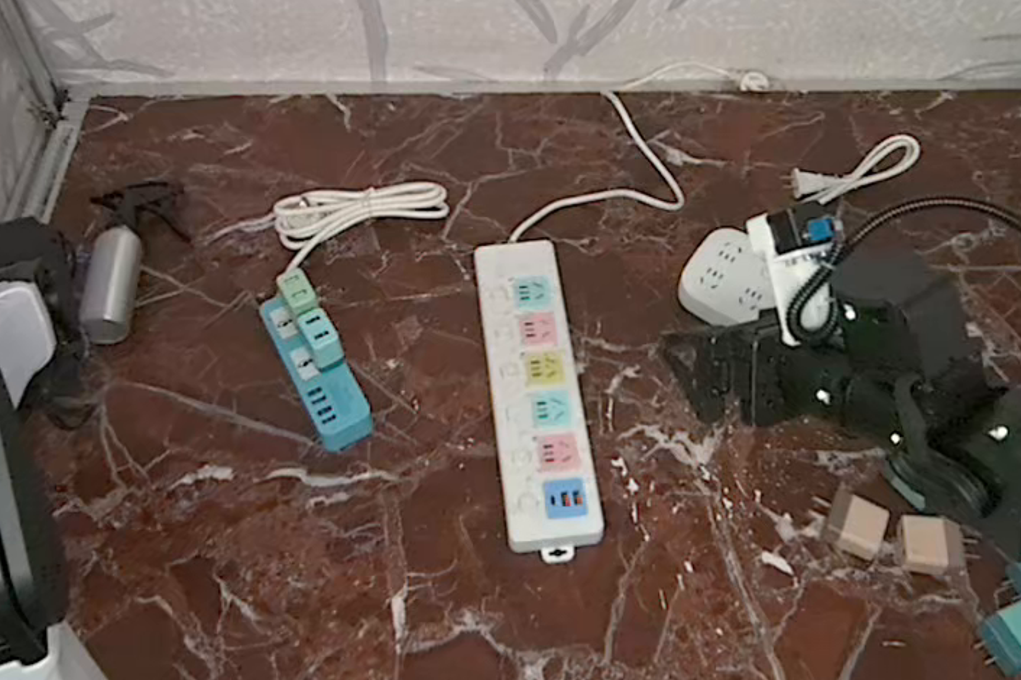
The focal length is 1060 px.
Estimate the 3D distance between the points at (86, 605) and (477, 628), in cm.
32.5
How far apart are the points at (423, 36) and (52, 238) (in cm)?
53.1
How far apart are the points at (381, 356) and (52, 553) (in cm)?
51.7
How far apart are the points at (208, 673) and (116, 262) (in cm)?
40.5
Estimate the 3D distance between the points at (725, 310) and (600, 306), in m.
0.124
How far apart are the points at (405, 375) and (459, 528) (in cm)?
16.1
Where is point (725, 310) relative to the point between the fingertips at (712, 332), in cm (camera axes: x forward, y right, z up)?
20.5, 5.1, -0.7
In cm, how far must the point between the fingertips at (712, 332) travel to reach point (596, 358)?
22.3
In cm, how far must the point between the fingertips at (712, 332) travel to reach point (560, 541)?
23.1
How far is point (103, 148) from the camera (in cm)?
120.0
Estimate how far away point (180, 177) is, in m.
1.174
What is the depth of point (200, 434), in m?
0.975
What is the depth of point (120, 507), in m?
0.929
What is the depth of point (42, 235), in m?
0.819
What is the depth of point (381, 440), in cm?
96.8
